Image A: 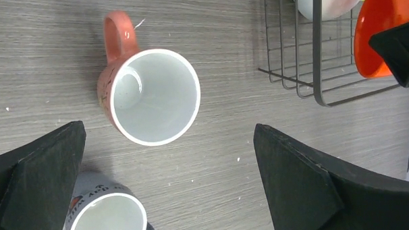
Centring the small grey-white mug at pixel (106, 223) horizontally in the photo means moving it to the right.
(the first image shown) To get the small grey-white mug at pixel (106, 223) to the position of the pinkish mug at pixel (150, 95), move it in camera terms 3.7 centimeters right, 11.8 centimeters up and 5.8 centimeters forward.
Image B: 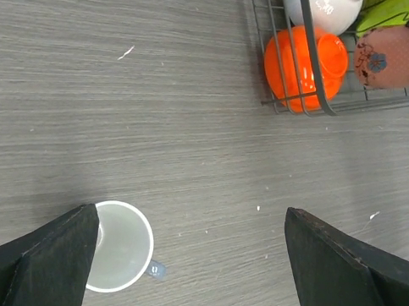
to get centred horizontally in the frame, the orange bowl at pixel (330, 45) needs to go left.
